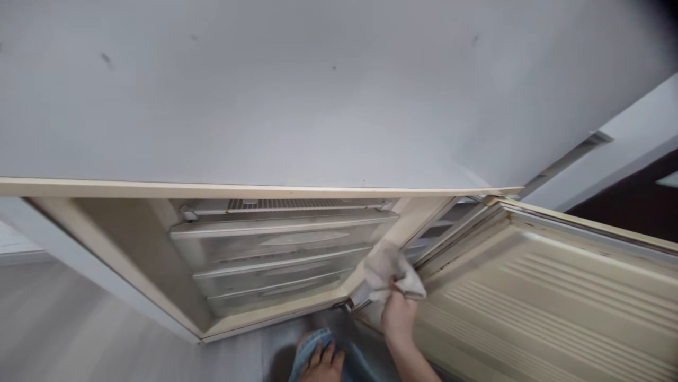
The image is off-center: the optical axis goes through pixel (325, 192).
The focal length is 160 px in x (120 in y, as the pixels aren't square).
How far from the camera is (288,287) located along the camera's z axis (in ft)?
1.485

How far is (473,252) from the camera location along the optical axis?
268 millimetres

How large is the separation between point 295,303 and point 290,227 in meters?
0.515

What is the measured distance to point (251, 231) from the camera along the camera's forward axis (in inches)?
9.62

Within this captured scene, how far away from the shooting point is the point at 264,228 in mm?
253

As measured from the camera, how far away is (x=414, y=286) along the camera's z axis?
0.282 m

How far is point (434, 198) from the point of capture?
30.3cm

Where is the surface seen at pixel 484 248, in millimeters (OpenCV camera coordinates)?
(247, 116, 255)

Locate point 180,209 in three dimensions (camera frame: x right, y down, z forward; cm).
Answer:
(-20.3, 3.3, 23.0)

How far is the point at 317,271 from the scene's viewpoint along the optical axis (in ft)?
1.477

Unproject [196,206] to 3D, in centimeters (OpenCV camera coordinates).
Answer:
(-20.1, 3.0, 25.5)

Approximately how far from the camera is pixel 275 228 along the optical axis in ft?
0.850

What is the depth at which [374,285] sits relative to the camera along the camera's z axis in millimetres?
360
